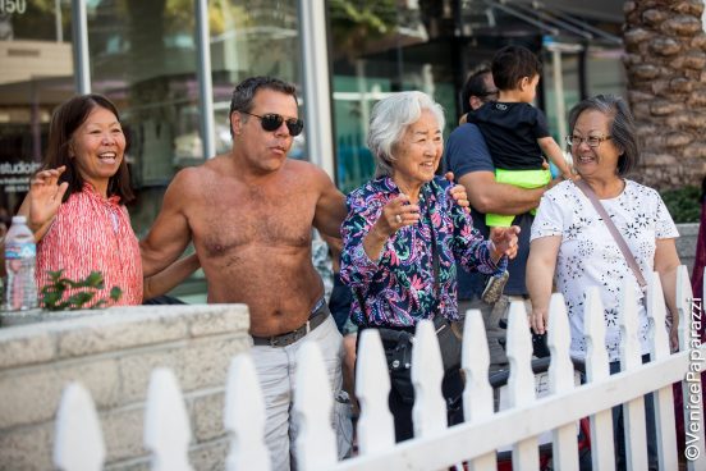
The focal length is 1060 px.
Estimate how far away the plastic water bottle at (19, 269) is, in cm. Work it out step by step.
Edges: (20, 215), (19, 311)
True size ≈ 27.9 cm
Apparent size = √((20 − 19)² + (311 − 215)²) = 96 px
Distance from the camera = focal length × true size ÷ apparent size = 1060 × 27.9 ÷ 96 = 308.1 cm
